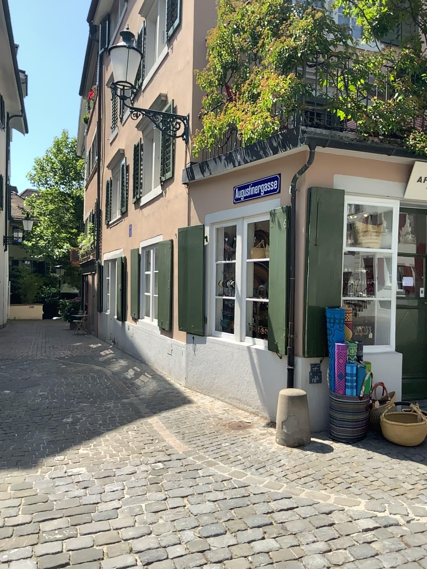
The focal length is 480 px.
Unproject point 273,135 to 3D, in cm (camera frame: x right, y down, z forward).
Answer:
(62, -155, 500)

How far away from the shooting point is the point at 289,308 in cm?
480

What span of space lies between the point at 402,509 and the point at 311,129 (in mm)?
3466

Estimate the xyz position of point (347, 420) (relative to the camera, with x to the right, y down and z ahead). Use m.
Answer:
(1.26, 1.31, 4.52)

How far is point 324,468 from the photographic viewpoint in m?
3.85

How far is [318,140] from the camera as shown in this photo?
4.80 meters

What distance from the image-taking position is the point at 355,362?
451 centimetres

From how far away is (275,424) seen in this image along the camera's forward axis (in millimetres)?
4512

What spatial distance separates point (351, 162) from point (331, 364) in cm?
206

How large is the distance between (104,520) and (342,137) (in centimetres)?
397

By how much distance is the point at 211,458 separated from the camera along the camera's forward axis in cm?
406

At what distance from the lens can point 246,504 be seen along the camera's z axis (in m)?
3.27

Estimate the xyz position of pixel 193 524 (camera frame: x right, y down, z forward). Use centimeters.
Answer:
(-13, 154, 303)

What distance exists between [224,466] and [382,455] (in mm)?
1398

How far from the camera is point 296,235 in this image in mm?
4809

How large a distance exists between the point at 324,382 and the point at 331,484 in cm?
140

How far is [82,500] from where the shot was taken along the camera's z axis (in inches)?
132
